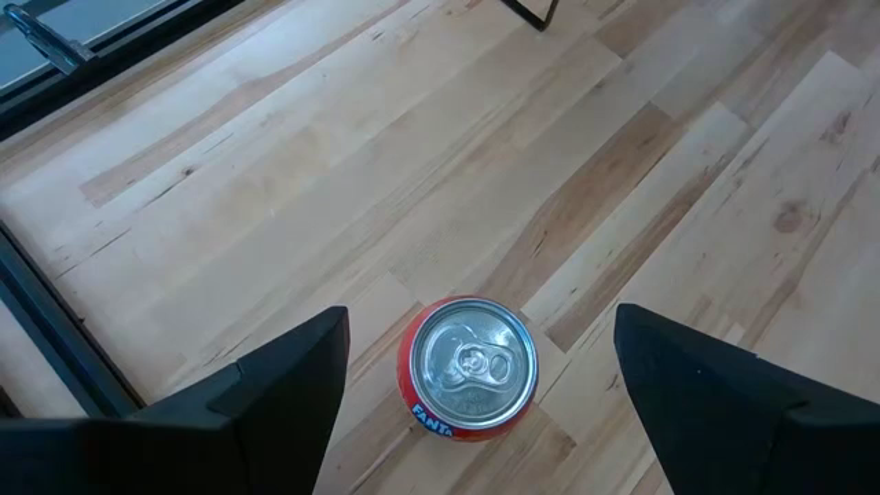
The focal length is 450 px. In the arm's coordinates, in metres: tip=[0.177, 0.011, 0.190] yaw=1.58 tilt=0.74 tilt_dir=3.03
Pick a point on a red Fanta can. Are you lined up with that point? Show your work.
Red Fanta can: at (468, 365)
Spot straight below the gripper: (447, 370)
Offset right in the image ~ 0.009 m
Offset up in the image ~ 0.002 m
Image right, in the arm's axes = (cos(yaw), sin(yaw)) = (cos(1.58), sin(1.58)) = (-0.009, 1.000)
Image up, in the arm's axes = (-sin(yaw), cos(yaw)) = (-1.000, -0.009)
Move = offset right * image right + offset up * image up = 0.009 * (-0.009, 1.000) + 0.002 * (-1.000, -0.009) = (-0.002, 0.009) m
New position = tip + move = (0.177, 0.011) + (-0.002, 0.009) = (0.175, 0.020) m
Length of the move = sqrt((-0.002)**2 + 0.009**2) = 0.009 m
Lined up (within 0.02 m)? 0.009 < 0.02, so yes
